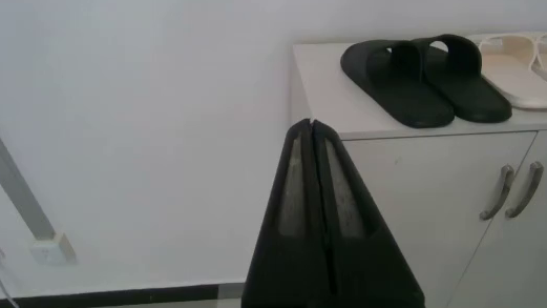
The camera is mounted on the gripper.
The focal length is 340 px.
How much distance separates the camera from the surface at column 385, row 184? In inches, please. 13.5 in
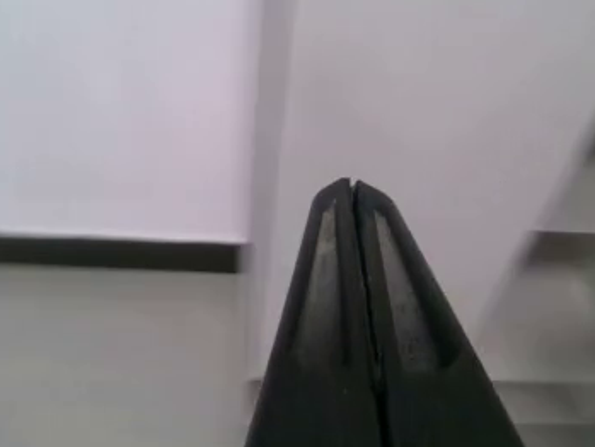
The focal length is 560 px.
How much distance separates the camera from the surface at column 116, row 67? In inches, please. 20.0 in
